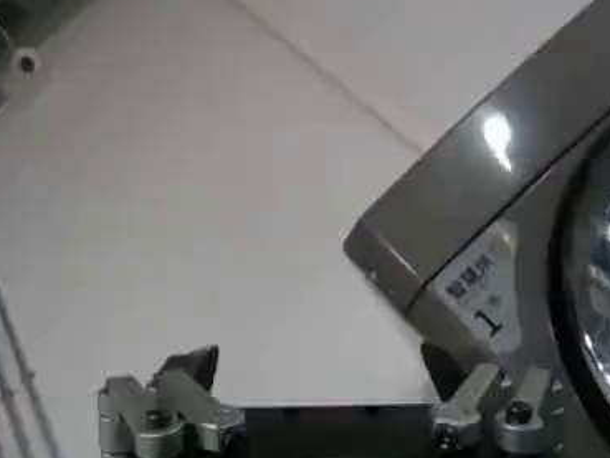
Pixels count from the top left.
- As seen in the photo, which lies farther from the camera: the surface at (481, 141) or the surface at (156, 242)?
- the surface at (156, 242)
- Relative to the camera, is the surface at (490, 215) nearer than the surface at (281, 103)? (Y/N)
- Y
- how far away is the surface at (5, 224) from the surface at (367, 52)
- 151 centimetres
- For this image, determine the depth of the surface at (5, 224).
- 208 centimetres
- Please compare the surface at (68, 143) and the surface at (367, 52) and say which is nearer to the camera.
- the surface at (367, 52)
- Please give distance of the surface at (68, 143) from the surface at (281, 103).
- 93 centimetres
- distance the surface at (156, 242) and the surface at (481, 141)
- 130 centimetres
